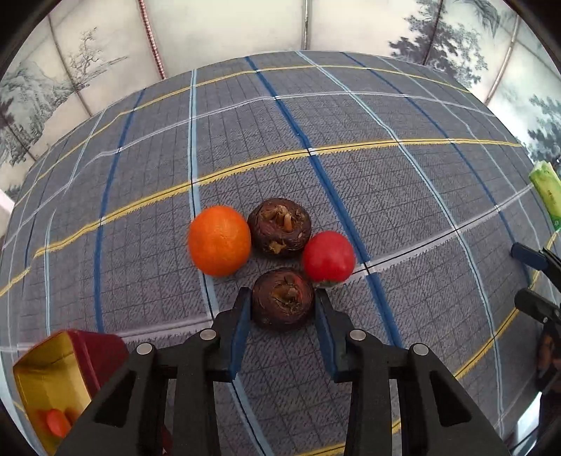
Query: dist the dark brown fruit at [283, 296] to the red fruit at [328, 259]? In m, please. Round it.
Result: Around 0.03m
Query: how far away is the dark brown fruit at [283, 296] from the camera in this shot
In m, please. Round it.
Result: Around 0.10m
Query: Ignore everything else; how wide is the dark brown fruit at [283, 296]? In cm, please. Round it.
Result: Around 3cm
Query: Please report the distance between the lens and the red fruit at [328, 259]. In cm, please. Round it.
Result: Around 11cm
